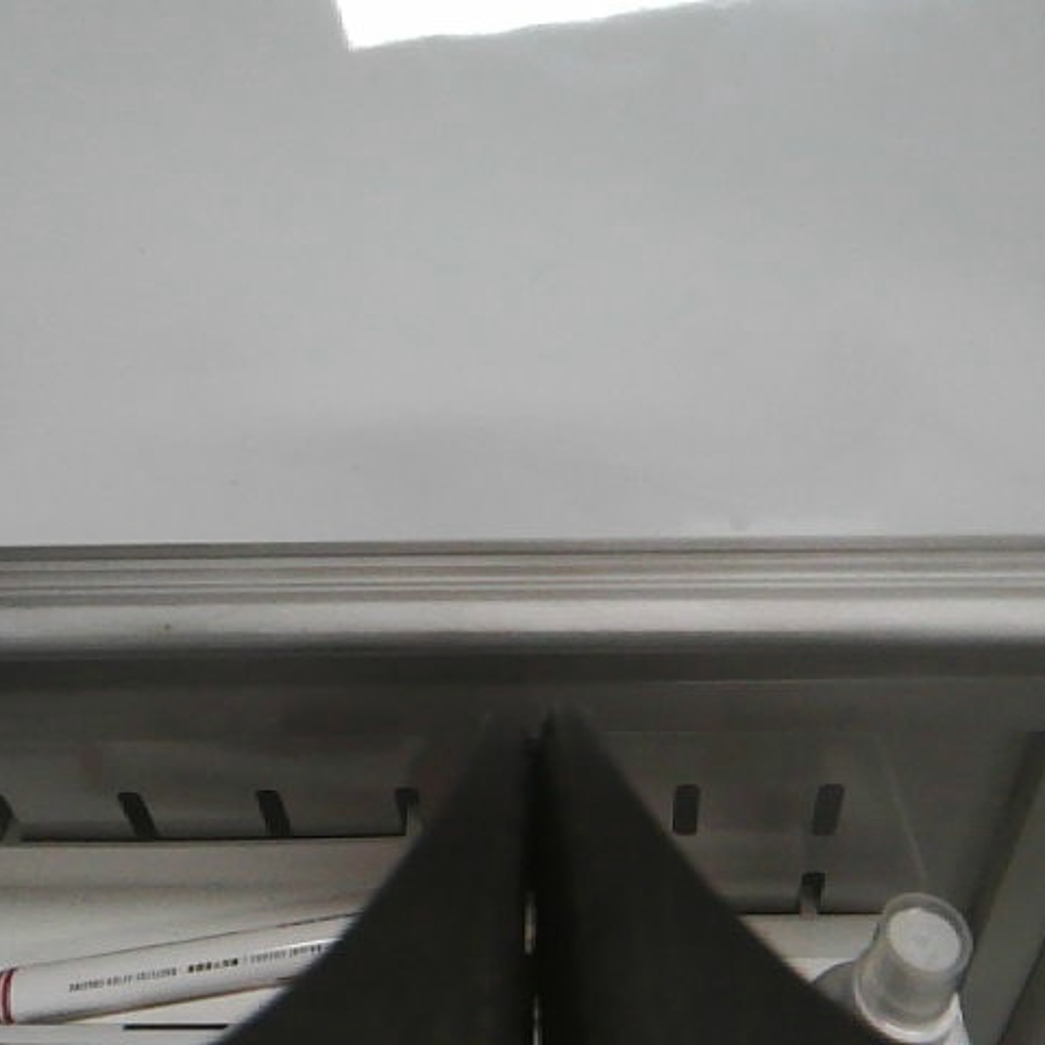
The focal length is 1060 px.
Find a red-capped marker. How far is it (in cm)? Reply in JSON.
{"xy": [170, 974], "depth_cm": 29.3}
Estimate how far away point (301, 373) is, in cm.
20.6
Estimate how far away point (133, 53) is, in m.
0.21
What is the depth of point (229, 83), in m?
0.21
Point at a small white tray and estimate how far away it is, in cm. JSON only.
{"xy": [146, 889], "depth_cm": 32.4}
